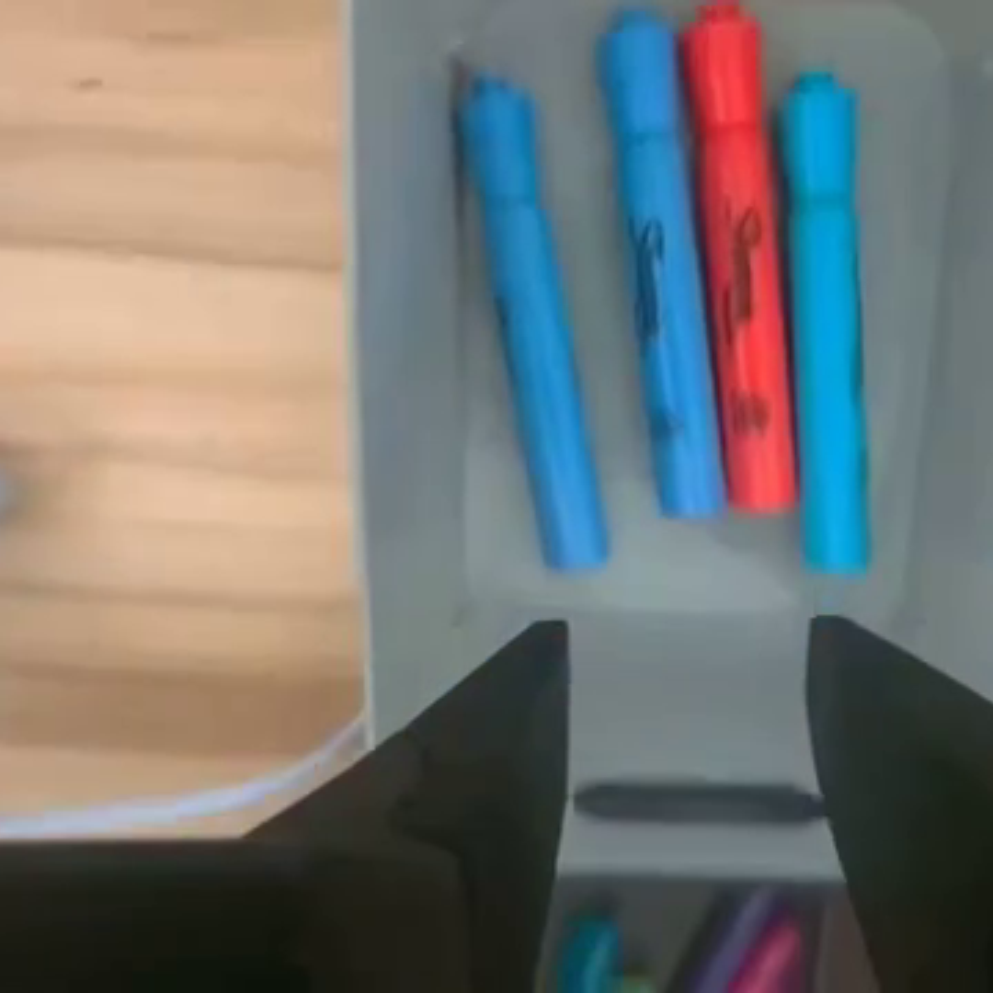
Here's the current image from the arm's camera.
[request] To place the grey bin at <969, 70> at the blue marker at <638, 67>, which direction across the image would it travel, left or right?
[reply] left
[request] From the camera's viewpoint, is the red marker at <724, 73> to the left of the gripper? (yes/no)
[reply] No.
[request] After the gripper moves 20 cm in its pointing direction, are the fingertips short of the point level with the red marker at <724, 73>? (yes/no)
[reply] No.
